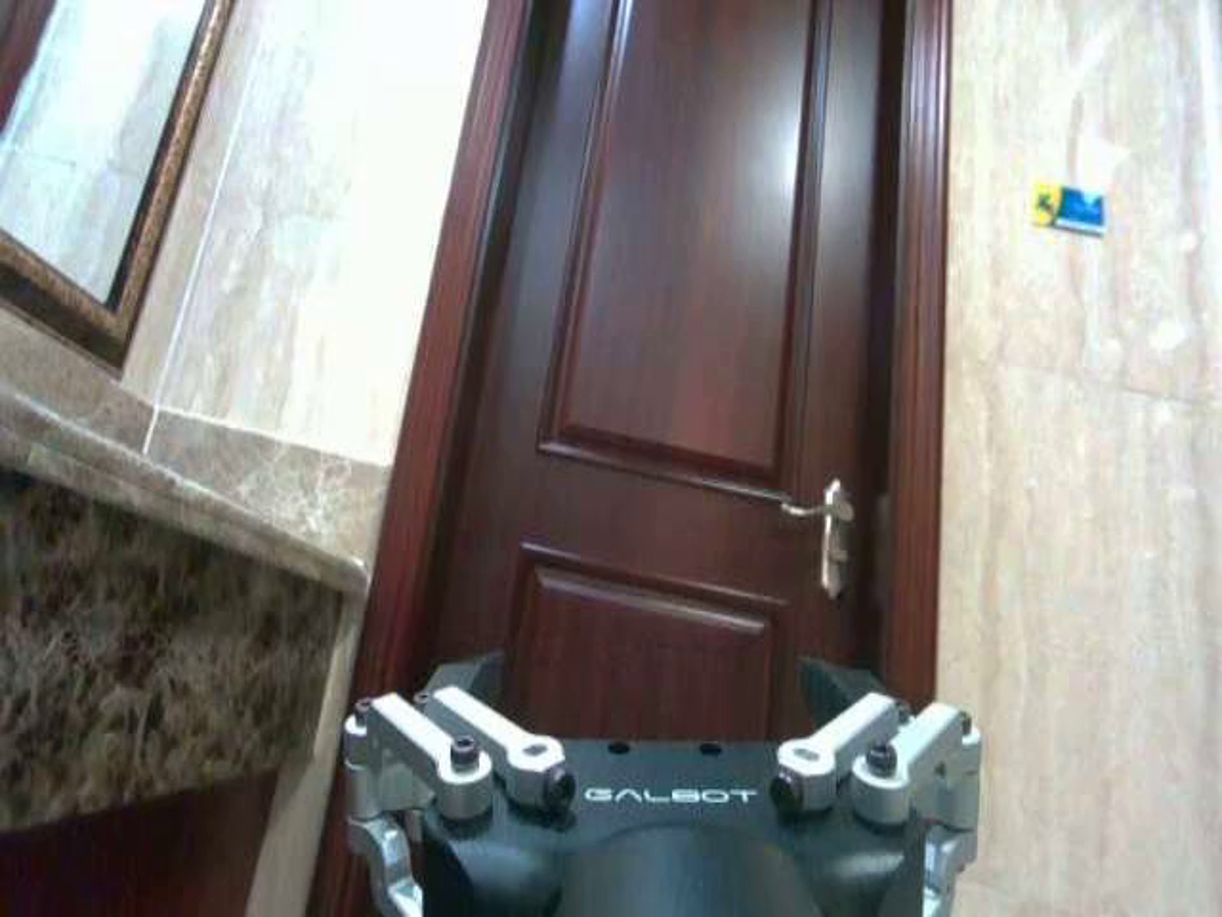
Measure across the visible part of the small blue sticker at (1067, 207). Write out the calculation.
Real size ≈ 12.4 cm
Opposite edges: (1034, 202), (1104, 214)
Size in pixels = sqrt((1104 - 1034)^2 + (214 - 202)^2) = 71 px
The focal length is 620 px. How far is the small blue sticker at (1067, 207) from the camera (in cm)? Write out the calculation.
Depth = focal length * real size / size in pixels = 620 * 12.4 / 71 = 108.3 cm
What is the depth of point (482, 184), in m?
1.043
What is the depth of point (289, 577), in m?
0.730
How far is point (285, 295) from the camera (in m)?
1.009
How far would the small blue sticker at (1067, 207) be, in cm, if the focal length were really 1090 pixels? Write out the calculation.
Depth = focal length * real size / size in pixels = 1090 * 12.4 / 71 = 190.4 cm
